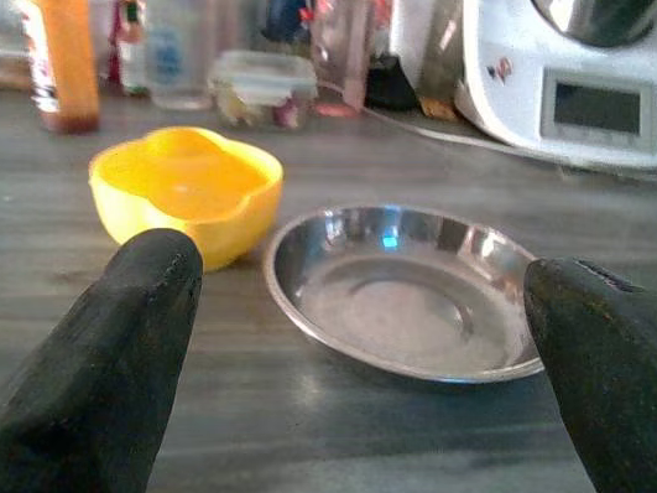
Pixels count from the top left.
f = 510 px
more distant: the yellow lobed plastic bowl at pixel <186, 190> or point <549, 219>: Point <549, 219>
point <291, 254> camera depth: 27 centimeters
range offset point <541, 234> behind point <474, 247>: 8 centimeters
